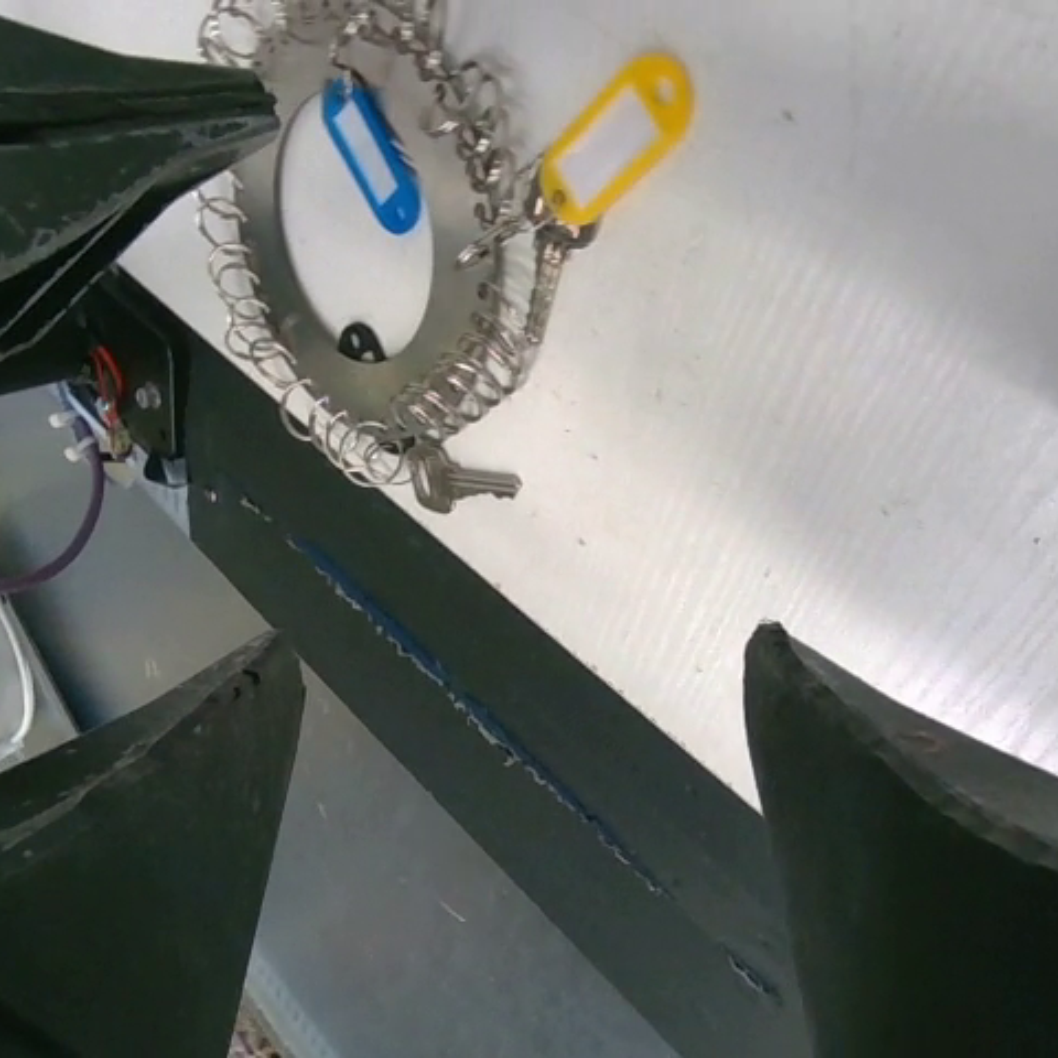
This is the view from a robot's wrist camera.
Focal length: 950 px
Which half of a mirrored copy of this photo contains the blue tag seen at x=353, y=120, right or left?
right
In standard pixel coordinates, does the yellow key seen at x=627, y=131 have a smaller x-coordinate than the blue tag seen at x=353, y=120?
no
